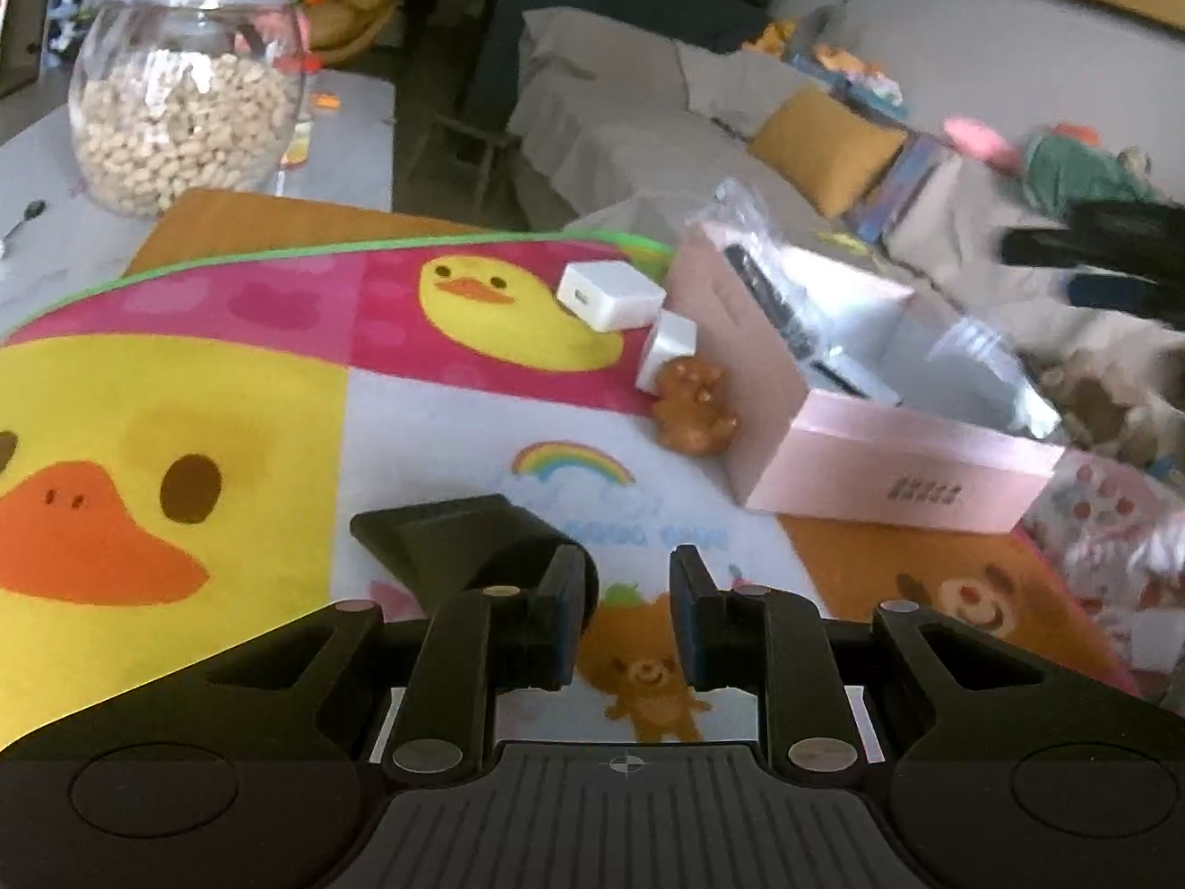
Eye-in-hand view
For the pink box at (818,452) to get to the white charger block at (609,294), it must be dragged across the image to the left.
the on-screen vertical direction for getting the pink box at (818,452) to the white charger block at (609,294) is up
